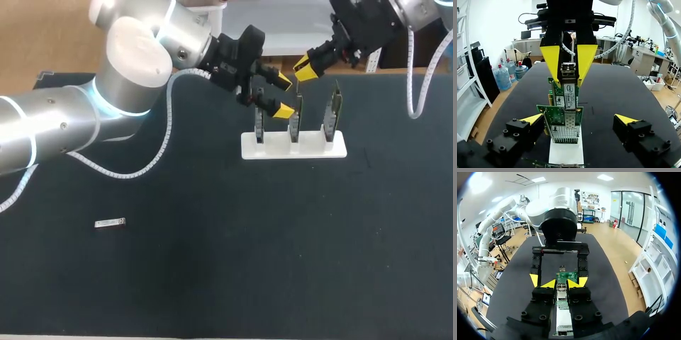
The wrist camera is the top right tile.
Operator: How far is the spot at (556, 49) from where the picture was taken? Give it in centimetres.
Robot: approx. 12.4 cm
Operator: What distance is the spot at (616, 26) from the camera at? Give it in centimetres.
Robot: approx. 223.1 cm
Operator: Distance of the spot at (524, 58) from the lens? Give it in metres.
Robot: approx. 1.896 m
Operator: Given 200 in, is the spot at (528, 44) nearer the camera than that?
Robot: yes
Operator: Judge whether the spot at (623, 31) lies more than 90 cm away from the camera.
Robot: yes
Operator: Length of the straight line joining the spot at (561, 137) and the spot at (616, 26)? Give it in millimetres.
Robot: approx. 3112 mm
